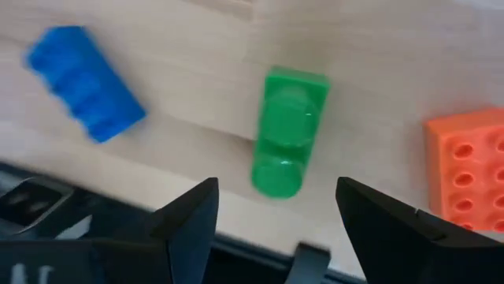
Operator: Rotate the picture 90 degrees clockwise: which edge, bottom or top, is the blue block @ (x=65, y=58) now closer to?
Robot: top
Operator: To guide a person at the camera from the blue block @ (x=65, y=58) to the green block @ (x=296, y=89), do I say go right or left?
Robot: right
